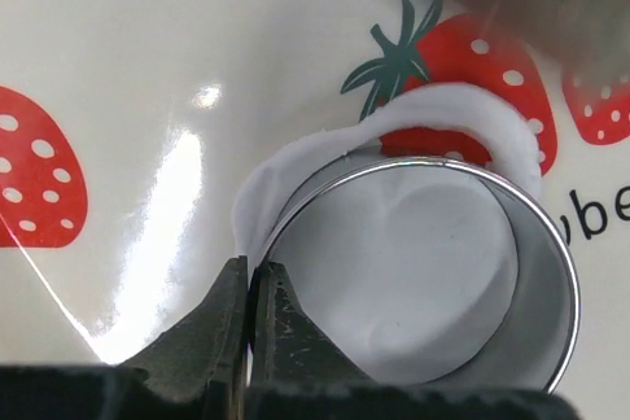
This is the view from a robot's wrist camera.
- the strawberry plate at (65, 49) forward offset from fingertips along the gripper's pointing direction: 0.051 m
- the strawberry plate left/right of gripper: Left
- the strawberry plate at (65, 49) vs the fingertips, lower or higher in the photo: Higher
